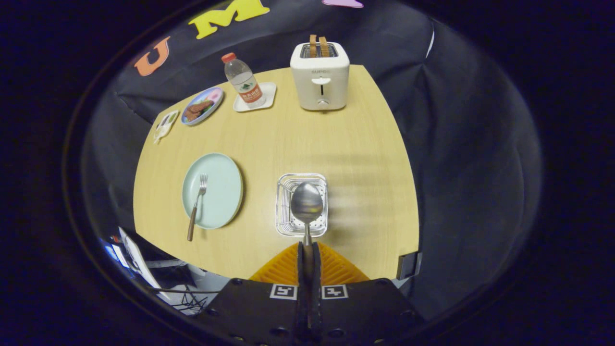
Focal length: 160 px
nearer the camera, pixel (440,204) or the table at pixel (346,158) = table at pixel (346,158)
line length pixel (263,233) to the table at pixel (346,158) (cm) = 26
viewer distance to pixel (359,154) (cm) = 34
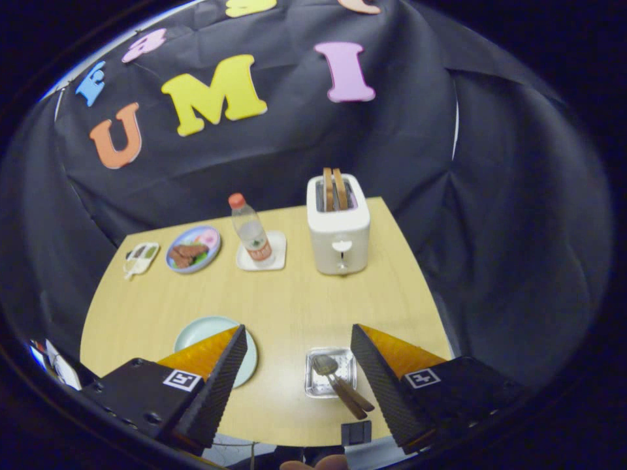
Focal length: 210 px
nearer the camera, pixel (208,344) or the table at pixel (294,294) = pixel (208,344)
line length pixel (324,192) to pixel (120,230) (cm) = 111
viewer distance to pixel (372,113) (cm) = 58
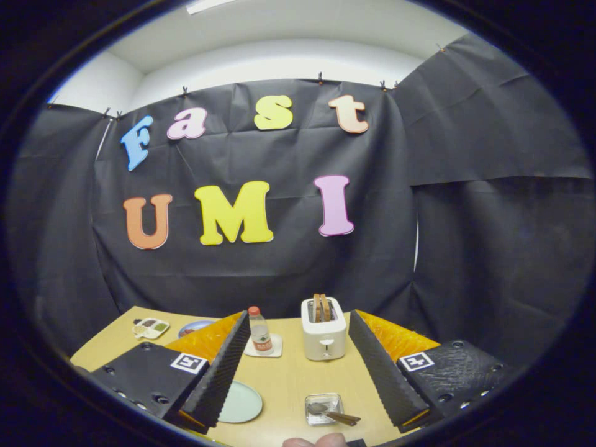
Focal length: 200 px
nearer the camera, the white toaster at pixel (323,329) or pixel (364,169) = white toaster at pixel (323,329)
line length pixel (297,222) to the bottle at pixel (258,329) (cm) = 54
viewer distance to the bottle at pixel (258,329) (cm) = 48
